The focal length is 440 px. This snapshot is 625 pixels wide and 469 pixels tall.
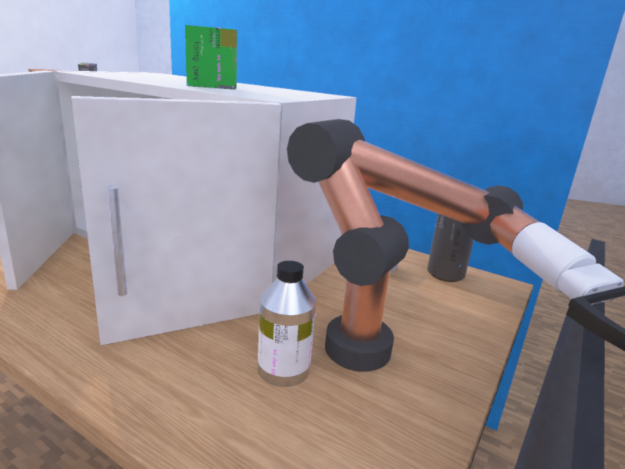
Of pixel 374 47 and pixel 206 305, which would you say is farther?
pixel 374 47

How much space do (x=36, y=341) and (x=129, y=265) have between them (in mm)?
162

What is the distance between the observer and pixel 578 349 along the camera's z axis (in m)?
0.48

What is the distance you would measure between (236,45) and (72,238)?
19.36 inches

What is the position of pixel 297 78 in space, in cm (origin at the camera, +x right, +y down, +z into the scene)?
(-4.8, -48.7, 138.0)

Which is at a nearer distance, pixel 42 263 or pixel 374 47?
pixel 42 263

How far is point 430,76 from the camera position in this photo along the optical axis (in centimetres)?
116.6

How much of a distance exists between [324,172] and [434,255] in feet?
1.27

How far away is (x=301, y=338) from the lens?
502 millimetres

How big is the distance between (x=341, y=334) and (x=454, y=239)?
32.0 centimetres

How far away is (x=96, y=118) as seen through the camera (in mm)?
466

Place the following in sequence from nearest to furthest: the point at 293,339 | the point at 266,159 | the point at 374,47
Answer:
1. the point at 293,339
2. the point at 266,159
3. the point at 374,47

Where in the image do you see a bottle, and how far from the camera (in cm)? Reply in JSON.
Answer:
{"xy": [286, 327], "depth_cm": 49.0}

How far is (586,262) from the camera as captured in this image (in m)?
0.49

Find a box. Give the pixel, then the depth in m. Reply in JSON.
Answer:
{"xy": [211, 57], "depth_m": 0.684}

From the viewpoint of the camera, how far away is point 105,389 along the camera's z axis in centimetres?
49.4

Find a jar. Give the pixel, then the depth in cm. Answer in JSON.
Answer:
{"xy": [449, 250], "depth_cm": 78.6}

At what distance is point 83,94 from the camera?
820 millimetres

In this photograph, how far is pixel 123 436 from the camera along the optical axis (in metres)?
0.44

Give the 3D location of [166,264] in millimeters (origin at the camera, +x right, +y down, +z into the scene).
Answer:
(-186, 38, 562)
